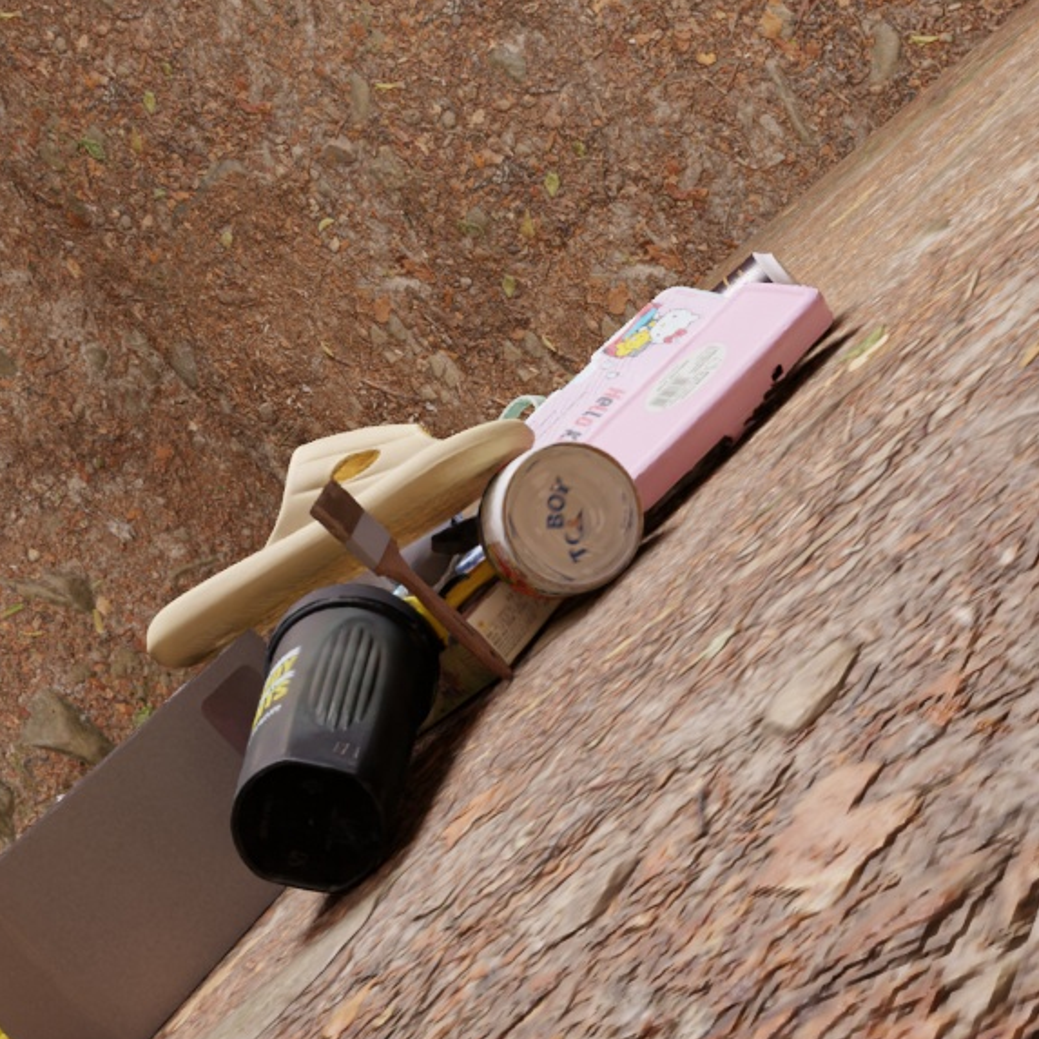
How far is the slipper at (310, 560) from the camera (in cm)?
97.5
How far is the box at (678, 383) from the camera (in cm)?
104.1
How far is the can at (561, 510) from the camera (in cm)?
92.7
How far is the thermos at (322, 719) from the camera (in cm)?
83.8
